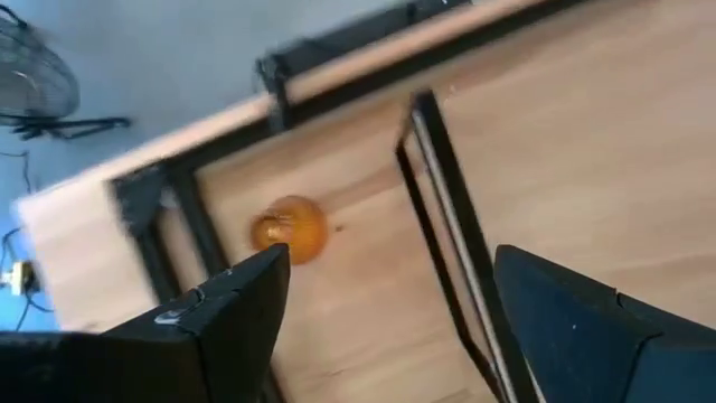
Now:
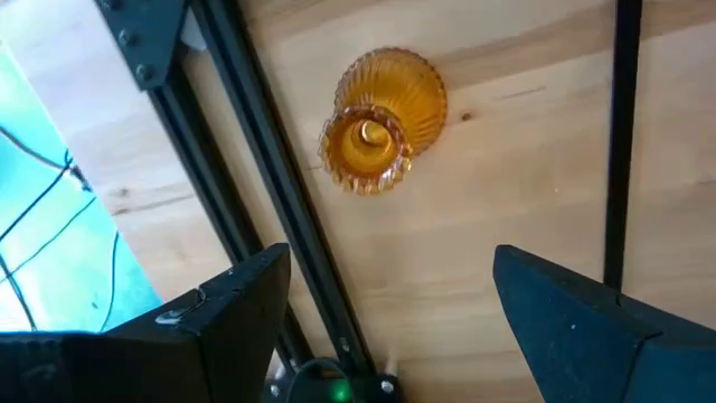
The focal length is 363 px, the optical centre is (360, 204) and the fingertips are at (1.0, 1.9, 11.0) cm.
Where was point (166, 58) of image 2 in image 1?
[148, 216]
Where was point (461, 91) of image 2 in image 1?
[333, 214]
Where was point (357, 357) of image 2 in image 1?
out of view
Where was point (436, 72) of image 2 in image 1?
[317, 206]
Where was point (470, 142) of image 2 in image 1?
[344, 244]
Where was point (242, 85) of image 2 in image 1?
[197, 227]
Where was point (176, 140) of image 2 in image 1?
[146, 270]
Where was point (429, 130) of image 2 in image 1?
[315, 235]
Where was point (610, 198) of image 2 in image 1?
[436, 266]
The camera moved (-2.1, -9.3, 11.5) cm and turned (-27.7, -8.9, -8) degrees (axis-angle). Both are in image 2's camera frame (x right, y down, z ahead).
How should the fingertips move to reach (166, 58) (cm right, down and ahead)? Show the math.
Same point in image 1: (148, 216)
Lens distortion: small
Without the rotation = (148, 216) rotated by (27.7, 8.9, 8) degrees = (211, 6)
Shift in y = 6 - 58 = -52 px
Pixels from centre = 6 - 204 = -198 px
Depth = (focal length * move down - pixels from centre * move ahead) / shift = (363 * (-9.3) - (-198) * 11.5) / (-52) = (-3375.9 - (-2277)) / (-52) = -1098.9 / (-52) = 21.1 cm
Right of the camera ≈ -11.4 cm
Down from the camera ≈ -8.6 cm
Offset = (right, down, depth) - fingertips = (-11.4, -8.6, 21.1) - (1.0, 1.9, 11.0) = (-12.4, -10.5, 10.1) cm
Would closing now pinch that exact spot? no
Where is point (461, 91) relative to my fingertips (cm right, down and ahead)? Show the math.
Same point in image 1: (333, 214)
Lens distortion: small
Without the rotation = (333, 214) rotated by (27.7, 8.9, 8) degrees = (403, 26)
Shift in y = 26 - 91 = -65 px
Pixels from centre = 26 - 204 = -178 px
Depth = (focal length * move down - pixels from centre * move ahead) / shift = (363 * (-9.3) - (-178) * 11.5) / (-65) = (-3375.9 - (-2047)) / (-65) = -1328.9 / (-65) = 20.4 cm
Right of the camera = (x - centre x) * depth / focal length = (461 - 360) * 20.4 / 363 = 5.7 cm
Down from the camera = (y - centre y) * depth / focal length = (91 - 204) * 20.4 / 363 = -6.4 cm
Offset = (right, down, depth) - fingertips = (5.7, -6.4, 20.4) - (1.0, 1.9, 11.0) = (4.7, -8.3, 9.4) cm
Would closing now pinch that exact spot? no
